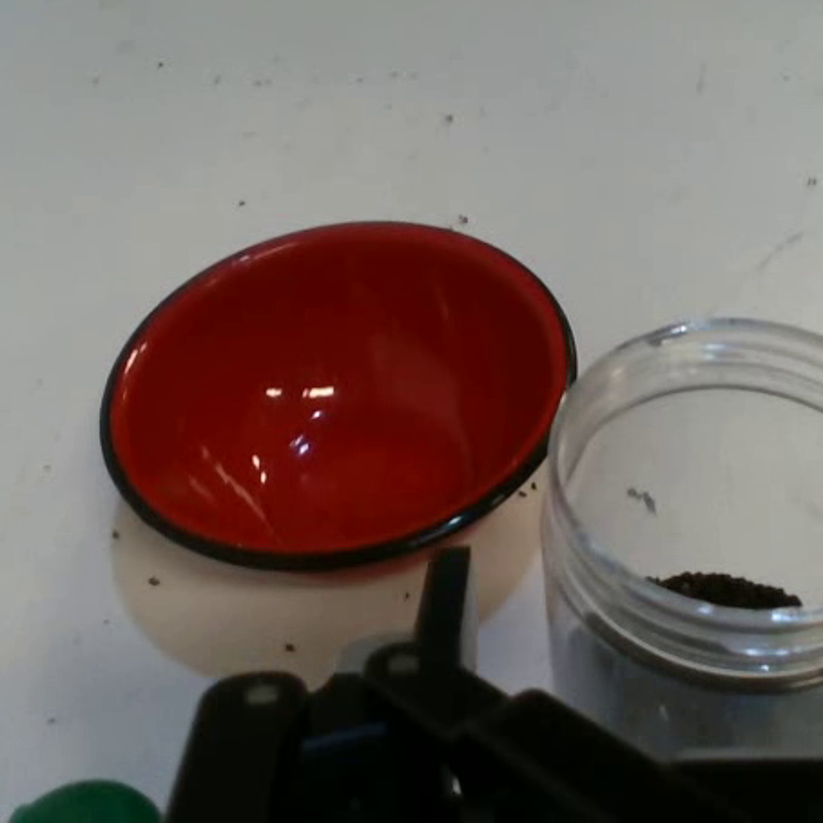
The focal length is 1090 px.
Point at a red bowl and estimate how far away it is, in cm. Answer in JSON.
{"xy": [339, 396], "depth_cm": 42.0}
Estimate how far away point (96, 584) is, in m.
0.380
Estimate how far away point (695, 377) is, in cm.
18.9
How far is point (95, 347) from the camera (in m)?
0.461
